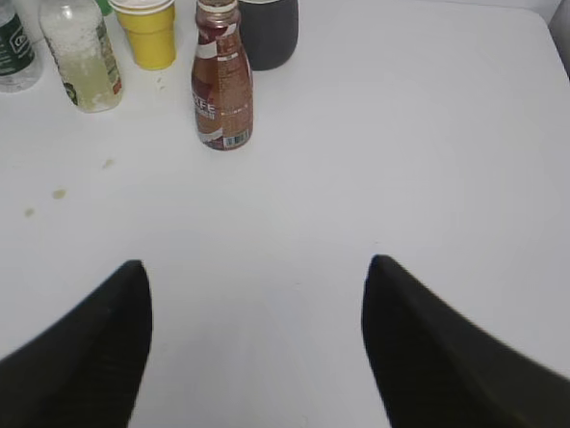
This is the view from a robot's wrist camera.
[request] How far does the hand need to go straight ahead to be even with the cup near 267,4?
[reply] 415 millimeters
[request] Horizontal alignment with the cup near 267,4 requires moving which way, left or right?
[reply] right
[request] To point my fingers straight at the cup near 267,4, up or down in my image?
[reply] up
